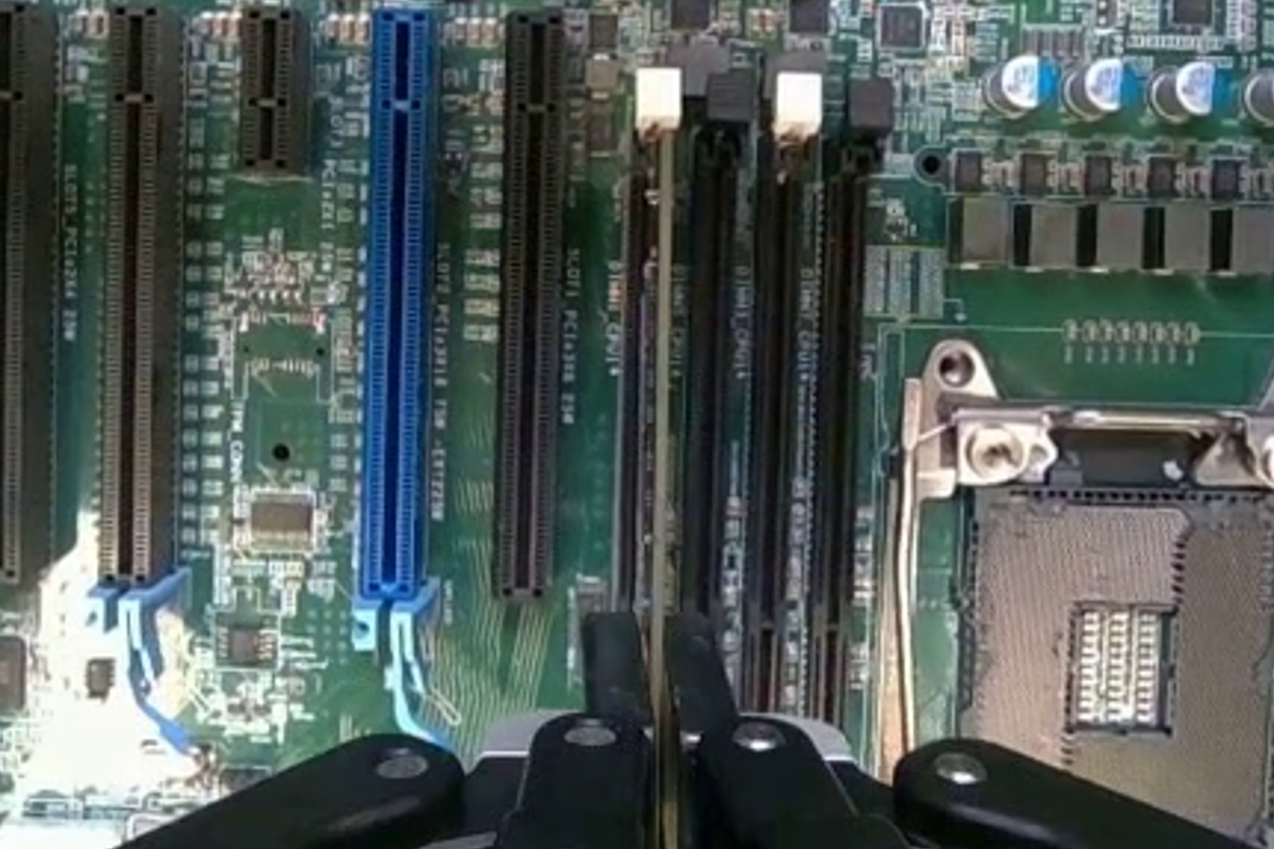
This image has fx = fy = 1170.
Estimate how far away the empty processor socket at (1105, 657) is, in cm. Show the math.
Real span ~ 4.8 cm
Edges: (971, 650), (1272, 666)
Apparent span = sqrt((1272 - 971)**2 + (666 - 650)**2) = 301 px
Distance = focal length * real span / apparent span = 1170 * 4.8 / 301 = 18.7 cm
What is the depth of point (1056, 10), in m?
0.183
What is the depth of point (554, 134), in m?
0.180
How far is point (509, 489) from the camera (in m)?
0.182
